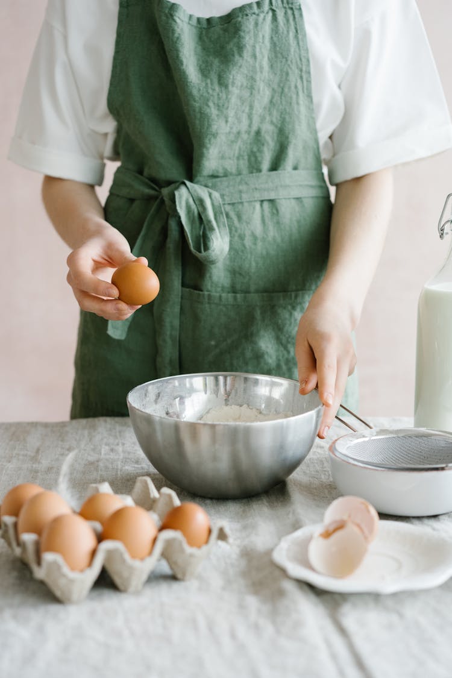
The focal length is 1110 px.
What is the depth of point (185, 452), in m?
1.168
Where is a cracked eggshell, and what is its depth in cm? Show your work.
Position in the image: (337, 549)
Endpoints: (312, 568), (361, 531)
Span in pixels = √((361 - 312)² + (568 - 531)²) = 61 px
Real span ≈ 5.5 cm
Depth = focal length · real span / span in pixels = 1110 · 5.5 / 61 = 100.1 cm
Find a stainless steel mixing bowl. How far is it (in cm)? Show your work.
Position in the image: (225, 441)
Endpoints: (132, 426), (314, 436)
Span in pixels = √((314 - 132)² + (436 - 426)²) = 182 px
Real span ≈ 19.5 cm
Depth = focal length · real span / span in pixels = 1110 · 19.5 / 182 = 118.9 cm
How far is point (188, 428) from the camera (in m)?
1.158
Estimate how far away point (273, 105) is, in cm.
152.3
